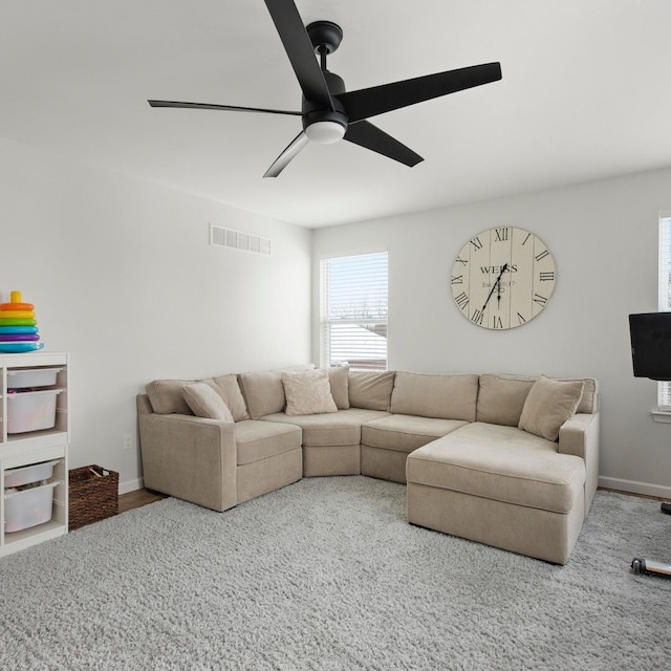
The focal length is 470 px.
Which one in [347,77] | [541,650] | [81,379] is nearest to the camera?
[541,650]

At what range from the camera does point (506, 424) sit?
3803 mm

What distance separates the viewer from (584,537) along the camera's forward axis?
109 inches

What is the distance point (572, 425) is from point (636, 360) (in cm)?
68

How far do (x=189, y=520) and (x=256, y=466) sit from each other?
0.58m

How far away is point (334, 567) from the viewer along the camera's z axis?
2.43 meters

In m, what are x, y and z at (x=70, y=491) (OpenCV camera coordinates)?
(-1.63, 0.96, 2.92)

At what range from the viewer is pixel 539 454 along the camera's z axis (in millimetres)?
2842

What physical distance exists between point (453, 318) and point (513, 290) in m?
0.61

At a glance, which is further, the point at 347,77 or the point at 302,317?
the point at 302,317

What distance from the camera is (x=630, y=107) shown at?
2561 mm

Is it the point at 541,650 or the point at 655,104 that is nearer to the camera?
the point at 541,650

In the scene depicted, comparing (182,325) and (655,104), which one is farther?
(182,325)

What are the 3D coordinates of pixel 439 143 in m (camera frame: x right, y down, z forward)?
(0.67, -1.23, 3.04)

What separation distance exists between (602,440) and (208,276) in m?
3.55

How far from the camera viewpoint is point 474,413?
13.2ft

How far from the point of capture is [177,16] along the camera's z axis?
1.82 m

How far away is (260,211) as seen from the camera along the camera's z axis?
15.4ft

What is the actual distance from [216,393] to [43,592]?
67.5 inches

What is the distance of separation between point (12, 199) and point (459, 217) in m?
3.55

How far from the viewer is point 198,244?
416cm

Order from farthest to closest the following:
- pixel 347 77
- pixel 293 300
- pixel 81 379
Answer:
pixel 293 300 → pixel 81 379 → pixel 347 77

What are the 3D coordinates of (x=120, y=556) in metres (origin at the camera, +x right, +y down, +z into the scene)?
(-1.16, 1.19, 2.55)
